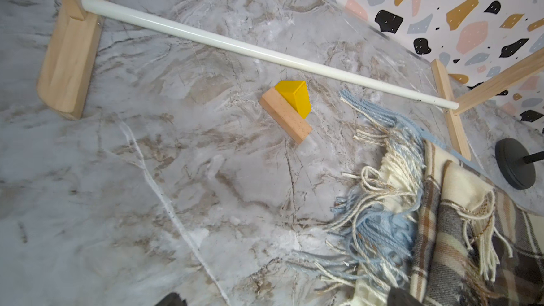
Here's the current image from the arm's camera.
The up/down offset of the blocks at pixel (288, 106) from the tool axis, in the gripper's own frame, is 5 cm up.
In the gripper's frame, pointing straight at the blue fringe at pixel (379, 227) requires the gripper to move down.
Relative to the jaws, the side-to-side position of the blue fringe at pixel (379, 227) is 11 cm to the right.
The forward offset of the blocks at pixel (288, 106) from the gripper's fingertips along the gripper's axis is 22 cm.
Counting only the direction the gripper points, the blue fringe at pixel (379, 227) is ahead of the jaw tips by 14 cm.
